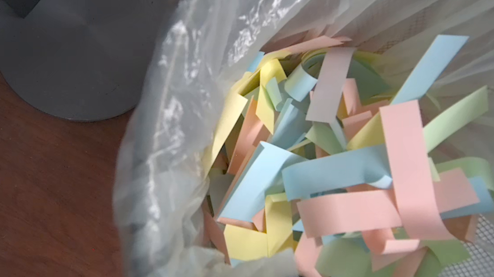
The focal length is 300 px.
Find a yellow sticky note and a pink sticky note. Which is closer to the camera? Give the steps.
Yellow sticky note: at (245, 241), depth ≈ 19.7 cm
Pink sticky note: at (423, 225), depth ≈ 15.9 cm
Compare the depths: 15.9 < 19.7
Closer: pink sticky note
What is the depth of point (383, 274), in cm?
20.9
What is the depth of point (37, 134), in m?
0.307
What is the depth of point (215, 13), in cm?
8.3
